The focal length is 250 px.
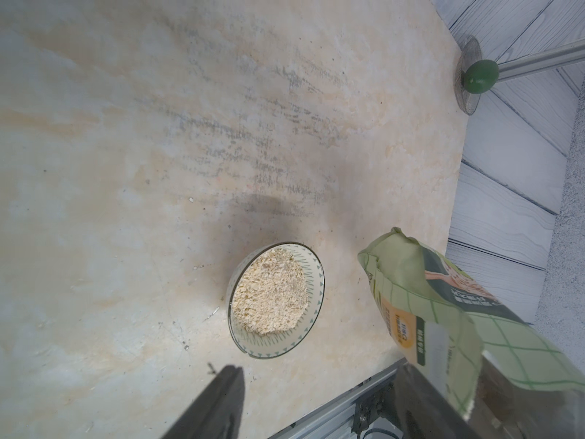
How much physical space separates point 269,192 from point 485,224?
646 millimetres

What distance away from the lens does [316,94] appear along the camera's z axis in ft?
1.067

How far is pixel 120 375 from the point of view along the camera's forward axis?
227 millimetres

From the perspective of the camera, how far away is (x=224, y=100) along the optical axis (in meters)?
0.258

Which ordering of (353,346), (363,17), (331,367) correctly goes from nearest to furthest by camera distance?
(363,17), (331,367), (353,346)

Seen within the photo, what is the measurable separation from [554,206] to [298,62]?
68.4cm

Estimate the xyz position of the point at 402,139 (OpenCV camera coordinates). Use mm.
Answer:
(209, -140, 455)

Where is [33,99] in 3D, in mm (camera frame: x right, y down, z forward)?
(-172, -75, 183)

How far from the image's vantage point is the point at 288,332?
280mm

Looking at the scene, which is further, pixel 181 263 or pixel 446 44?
pixel 446 44

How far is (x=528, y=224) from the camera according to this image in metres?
0.576

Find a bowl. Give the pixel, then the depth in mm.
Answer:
[315,302], 289 mm

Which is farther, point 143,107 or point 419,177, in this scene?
point 419,177

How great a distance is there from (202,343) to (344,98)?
347 mm

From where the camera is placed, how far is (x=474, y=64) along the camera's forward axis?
0.553 m

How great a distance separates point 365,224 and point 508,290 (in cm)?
50.9

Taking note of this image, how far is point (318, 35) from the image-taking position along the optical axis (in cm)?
31.7

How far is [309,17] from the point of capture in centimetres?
30.7
